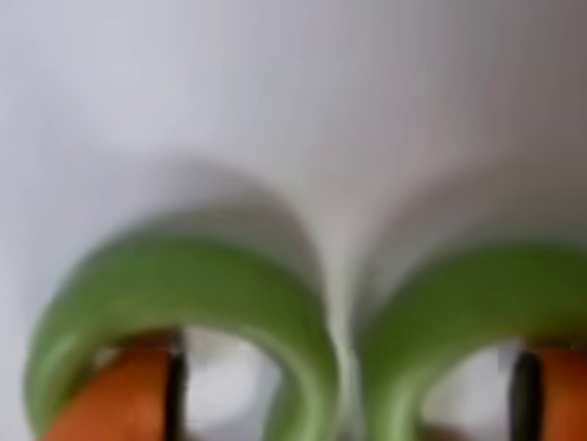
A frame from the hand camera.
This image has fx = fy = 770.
From where this photo was taken, how far away is the spot at (73,39)? I need it in m.
=> Approximately 0.050 m.
Would the spot at (78,408) be more than 0.04 m from the camera in this shot? (Y/N)
=> Y.
What's the length of the vector from the spot at (233,32) to the spot at (73,39)? I need it in m.
=> Approximately 0.011 m.
Find the depth of the spot at (344,248). I need it in m.
=> Approximately 0.061 m.
What's the distance from my viewpoint to the spot at (583,344)? I need it in m.
=> Approximately 0.064 m.
How far off is the spot at (233,32) from whoever took this picture? I need it in m.
=> Approximately 0.050 m.
How far off is the spot at (456,317) from whoever took this picture? I need it in m.
=> Approximately 0.060 m.
